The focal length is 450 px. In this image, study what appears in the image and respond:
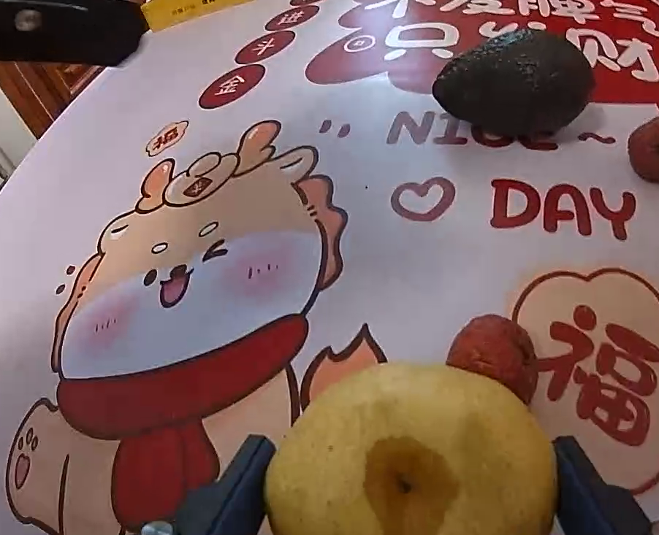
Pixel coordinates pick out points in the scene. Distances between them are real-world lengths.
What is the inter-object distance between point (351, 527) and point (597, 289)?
0.13 metres

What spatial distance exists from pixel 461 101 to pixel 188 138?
194 millimetres

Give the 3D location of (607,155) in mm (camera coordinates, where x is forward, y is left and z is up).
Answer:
(193, -139, 62)

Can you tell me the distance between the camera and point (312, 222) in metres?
0.21

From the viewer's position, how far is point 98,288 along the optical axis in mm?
240

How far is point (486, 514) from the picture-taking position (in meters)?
0.07

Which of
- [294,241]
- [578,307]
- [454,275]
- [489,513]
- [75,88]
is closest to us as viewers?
[489,513]

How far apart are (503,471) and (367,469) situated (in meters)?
0.03

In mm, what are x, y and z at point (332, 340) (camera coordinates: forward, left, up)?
(173, -1, -28)

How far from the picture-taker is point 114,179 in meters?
0.31

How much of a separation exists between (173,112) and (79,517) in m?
0.30

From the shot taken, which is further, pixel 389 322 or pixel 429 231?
pixel 429 231

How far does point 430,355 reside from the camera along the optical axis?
0.16 meters

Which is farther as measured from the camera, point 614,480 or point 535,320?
point 535,320

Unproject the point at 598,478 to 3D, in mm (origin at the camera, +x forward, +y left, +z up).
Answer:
(74, -56, -44)

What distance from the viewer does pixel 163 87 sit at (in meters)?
0.39

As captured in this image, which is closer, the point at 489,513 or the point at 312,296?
the point at 489,513

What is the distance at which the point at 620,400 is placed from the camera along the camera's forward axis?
0.12 meters

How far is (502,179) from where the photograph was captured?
0.656 ft

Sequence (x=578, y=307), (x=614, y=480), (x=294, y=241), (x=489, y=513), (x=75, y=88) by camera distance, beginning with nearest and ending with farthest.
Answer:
(x=489, y=513)
(x=614, y=480)
(x=578, y=307)
(x=294, y=241)
(x=75, y=88)

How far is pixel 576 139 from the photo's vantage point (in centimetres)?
20.5

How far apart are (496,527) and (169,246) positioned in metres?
0.21

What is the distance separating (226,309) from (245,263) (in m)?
0.03
